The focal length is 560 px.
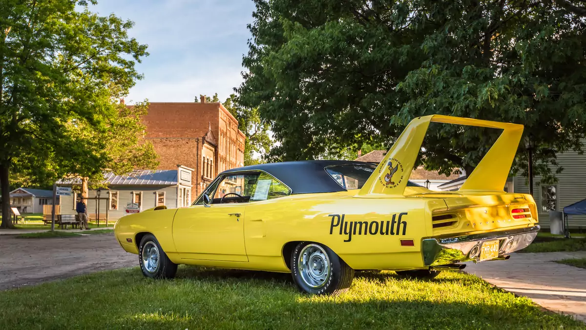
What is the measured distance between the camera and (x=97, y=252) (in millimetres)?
14234

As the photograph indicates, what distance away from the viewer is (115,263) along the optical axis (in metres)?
11.3

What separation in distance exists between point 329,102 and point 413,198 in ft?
33.9

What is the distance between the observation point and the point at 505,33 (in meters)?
14.9

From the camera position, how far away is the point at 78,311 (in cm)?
529

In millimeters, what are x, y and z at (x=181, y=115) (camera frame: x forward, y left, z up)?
(60625, 12007, 5304)

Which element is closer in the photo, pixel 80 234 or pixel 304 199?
pixel 304 199

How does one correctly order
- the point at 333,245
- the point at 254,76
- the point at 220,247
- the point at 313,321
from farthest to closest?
the point at 254,76 > the point at 220,247 > the point at 333,245 > the point at 313,321

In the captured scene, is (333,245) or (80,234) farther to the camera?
(80,234)

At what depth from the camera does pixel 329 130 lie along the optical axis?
17.0 metres

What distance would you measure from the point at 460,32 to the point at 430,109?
2.21 meters

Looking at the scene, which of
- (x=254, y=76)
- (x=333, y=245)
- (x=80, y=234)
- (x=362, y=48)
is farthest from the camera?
(x=80, y=234)

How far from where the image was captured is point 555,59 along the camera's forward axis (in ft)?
34.6

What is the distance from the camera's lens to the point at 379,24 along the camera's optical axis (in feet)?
48.2

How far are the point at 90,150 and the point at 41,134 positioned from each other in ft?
6.85

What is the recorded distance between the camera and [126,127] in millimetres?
38281

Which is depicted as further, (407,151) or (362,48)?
(362,48)

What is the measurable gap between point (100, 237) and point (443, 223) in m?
19.2

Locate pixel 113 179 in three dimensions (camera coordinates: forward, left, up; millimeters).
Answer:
(47688, 15298, -1225)

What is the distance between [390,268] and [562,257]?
26.1 feet

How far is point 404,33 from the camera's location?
49.9 ft

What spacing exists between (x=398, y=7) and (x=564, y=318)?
9608mm

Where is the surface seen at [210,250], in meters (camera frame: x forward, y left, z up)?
(7.00, 1.03, -1.06)
